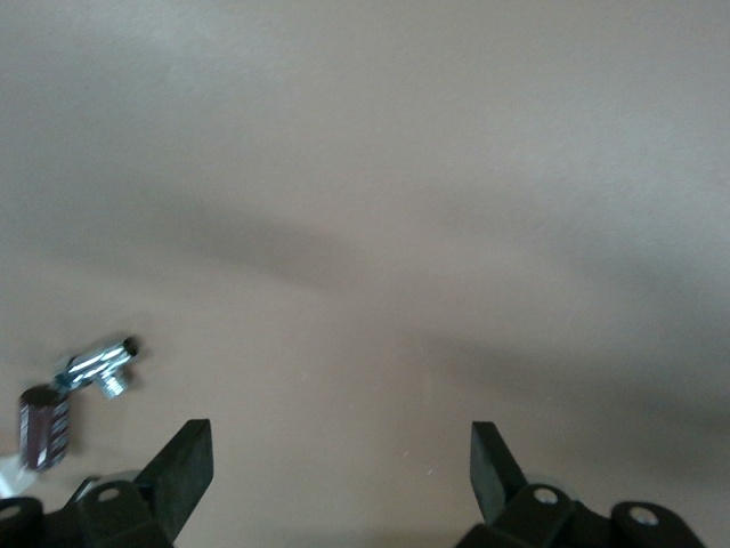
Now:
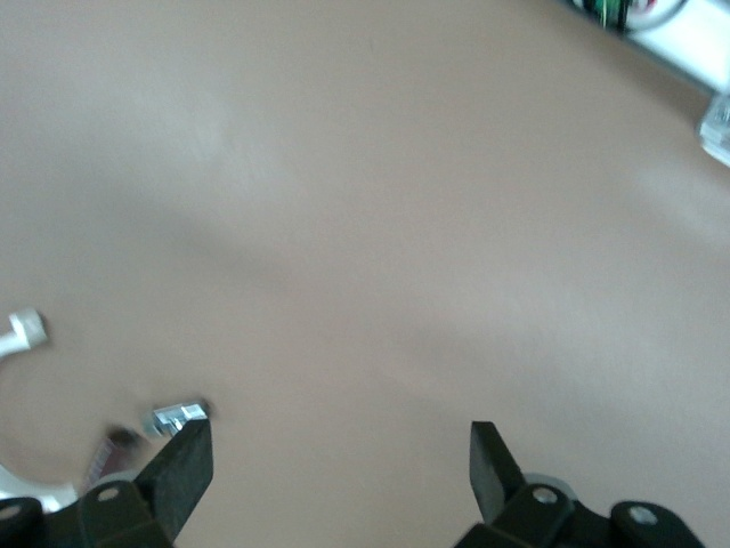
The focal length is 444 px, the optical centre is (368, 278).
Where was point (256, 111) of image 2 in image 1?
out of view
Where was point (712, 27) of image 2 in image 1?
out of view
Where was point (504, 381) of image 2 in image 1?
[523, 244]
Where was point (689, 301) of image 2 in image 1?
out of view
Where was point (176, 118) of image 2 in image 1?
out of view
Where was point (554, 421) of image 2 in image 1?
[604, 289]
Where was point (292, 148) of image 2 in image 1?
out of view
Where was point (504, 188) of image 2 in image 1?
out of view
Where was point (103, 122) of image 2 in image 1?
out of view
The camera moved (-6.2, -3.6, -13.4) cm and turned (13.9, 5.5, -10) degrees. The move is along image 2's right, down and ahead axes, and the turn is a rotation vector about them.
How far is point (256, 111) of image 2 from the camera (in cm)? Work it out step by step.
Match in image 1: out of view, so can't triangulate
Depth ≈ 40.4 cm
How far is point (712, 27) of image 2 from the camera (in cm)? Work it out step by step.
Match in image 1: out of view, so can't triangulate
Depth ≈ 40.0 cm
